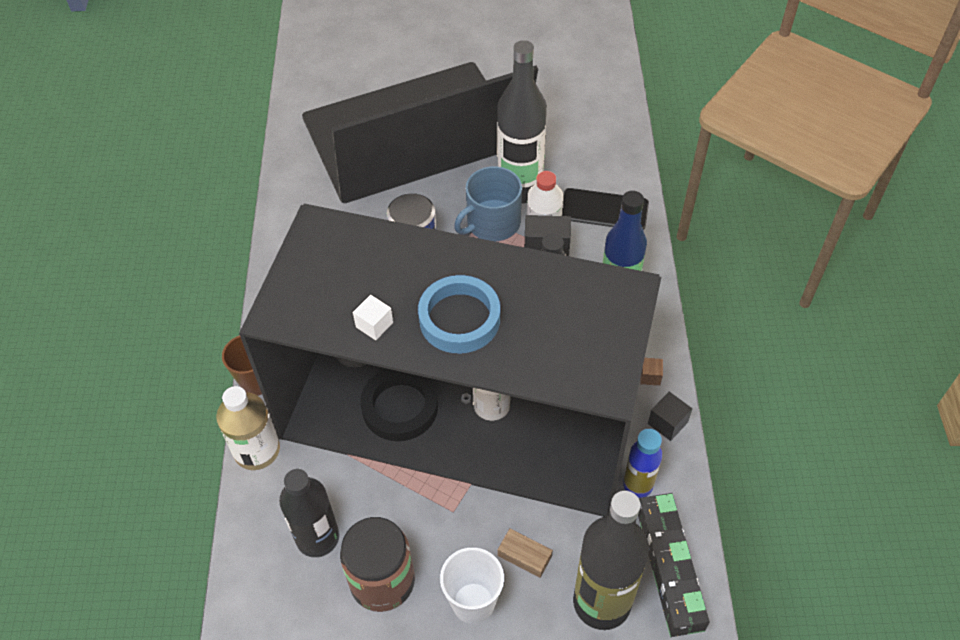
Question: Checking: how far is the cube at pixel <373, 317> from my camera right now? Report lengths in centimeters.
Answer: ~122cm

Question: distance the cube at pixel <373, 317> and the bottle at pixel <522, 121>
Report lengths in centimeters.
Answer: ~50cm

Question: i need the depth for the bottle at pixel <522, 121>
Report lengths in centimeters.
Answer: ~156cm

